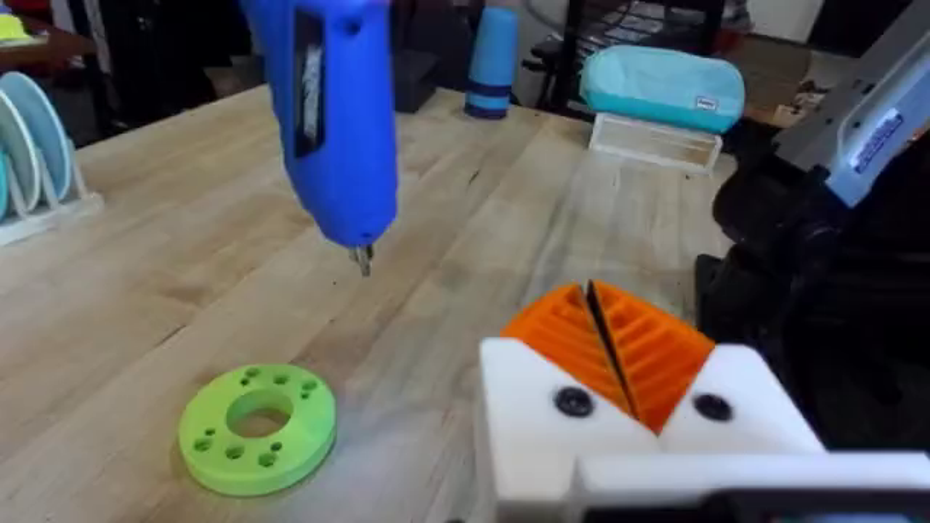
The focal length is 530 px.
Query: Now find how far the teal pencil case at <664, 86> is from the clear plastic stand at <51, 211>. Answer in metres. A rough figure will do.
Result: 0.76 m.
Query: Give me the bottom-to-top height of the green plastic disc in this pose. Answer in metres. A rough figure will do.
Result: 0.02 m.
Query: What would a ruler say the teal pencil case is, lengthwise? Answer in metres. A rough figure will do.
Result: 0.23 m.
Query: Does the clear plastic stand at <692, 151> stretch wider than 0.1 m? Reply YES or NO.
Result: NO.
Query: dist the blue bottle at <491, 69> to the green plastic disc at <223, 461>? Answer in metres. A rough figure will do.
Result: 0.73 m.
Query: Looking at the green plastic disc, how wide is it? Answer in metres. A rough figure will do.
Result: 0.09 m.
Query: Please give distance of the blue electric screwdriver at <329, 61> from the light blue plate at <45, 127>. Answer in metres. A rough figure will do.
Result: 0.42 m.
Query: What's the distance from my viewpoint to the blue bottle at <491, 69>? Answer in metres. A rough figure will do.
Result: 0.85 m.
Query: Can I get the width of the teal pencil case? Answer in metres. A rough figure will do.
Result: 0.11 m.
